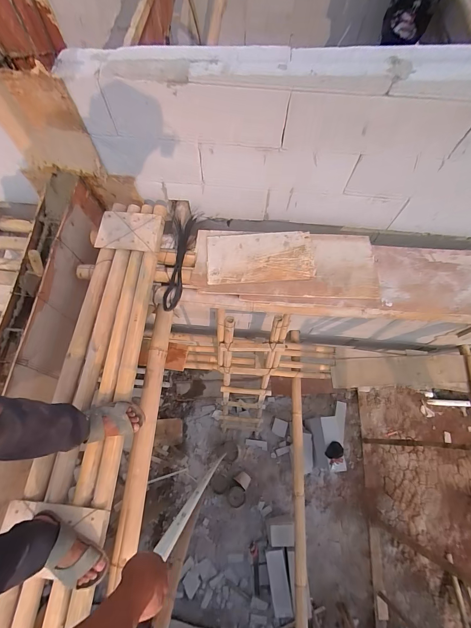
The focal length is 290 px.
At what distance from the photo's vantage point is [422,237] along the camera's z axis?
4.822 ft

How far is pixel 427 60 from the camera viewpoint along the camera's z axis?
2.731 ft

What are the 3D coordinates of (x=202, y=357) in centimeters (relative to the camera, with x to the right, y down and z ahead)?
(-30.9, 41.1, 274.4)

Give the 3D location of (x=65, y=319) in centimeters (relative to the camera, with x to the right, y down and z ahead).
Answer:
(-68.2, 2.3, 117.3)

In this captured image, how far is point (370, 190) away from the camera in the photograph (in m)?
1.248

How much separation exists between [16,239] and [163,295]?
27.98 inches

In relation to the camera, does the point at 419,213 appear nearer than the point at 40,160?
No

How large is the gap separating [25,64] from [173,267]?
0.816 meters

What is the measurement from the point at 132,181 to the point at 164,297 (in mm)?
533

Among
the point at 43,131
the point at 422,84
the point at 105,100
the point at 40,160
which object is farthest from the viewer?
the point at 40,160

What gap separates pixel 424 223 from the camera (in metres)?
1.399

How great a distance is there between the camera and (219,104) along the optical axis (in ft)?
3.060

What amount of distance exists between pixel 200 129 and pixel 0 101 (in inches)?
26.63

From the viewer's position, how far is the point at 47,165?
1.206 m

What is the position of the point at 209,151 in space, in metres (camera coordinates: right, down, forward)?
(-0.100, -0.622, 1.123)

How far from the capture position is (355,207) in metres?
1.339

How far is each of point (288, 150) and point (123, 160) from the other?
0.646m

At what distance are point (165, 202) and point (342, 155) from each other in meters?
0.786

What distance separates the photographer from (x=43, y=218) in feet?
3.807

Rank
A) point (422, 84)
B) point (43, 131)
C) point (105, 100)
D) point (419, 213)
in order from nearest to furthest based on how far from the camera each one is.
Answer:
point (422, 84) → point (105, 100) → point (43, 131) → point (419, 213)

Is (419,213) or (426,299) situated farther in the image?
(419,213)

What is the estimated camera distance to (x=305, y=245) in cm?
122.5

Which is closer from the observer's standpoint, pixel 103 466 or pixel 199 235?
pixel 103 466
